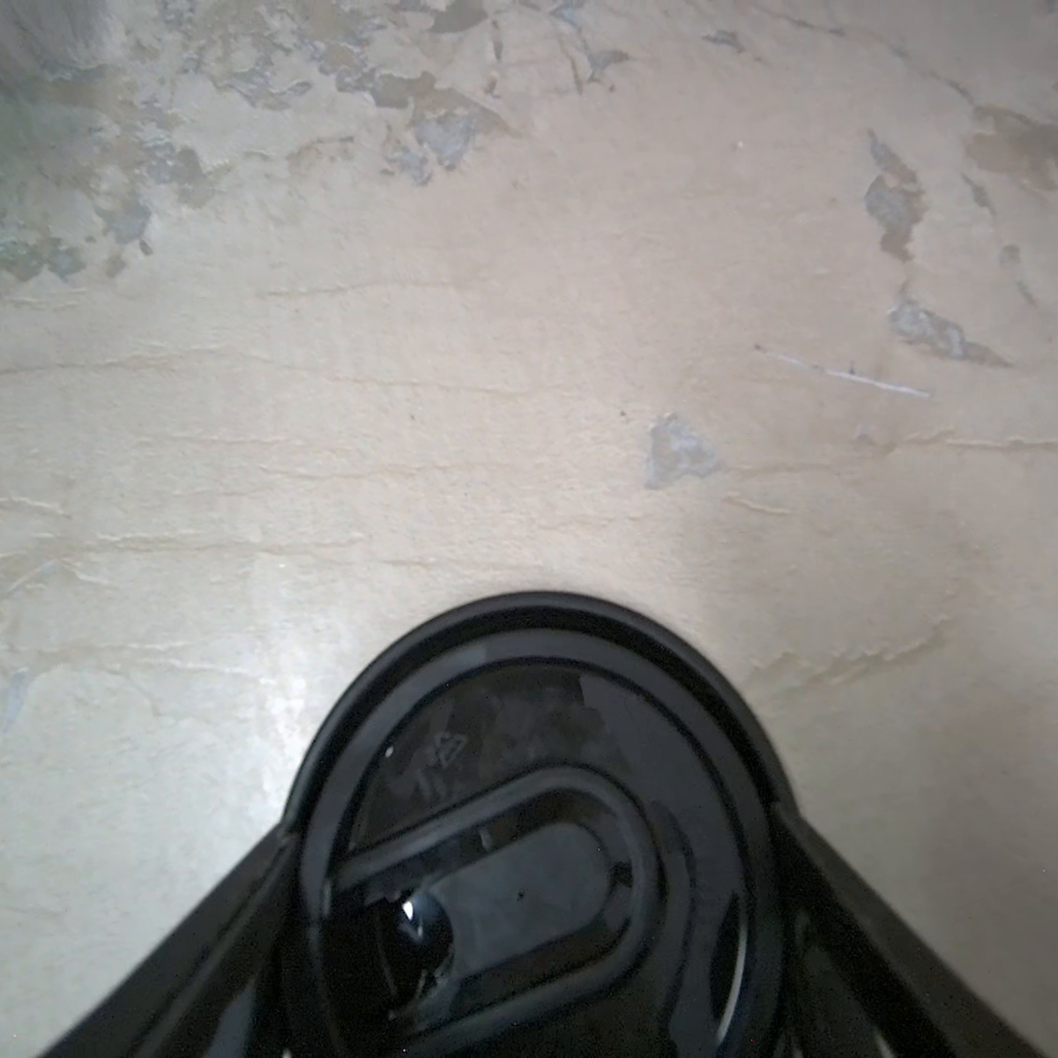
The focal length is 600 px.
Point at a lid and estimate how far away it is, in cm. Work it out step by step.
Location: (540, 784)
Edge pixels: (305, 823), (767, 827)
Apparent size = √((767 - 305)² + (827 - 823)²) = 462 px
Physical size ≈ 7.3 cm
Distance from the camera = focal length · physical size / apparent size = 600 · 7.3 / 462 = 9.5 cm
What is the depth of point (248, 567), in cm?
12.6
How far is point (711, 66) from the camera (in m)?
0.179
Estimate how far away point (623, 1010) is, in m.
0.086
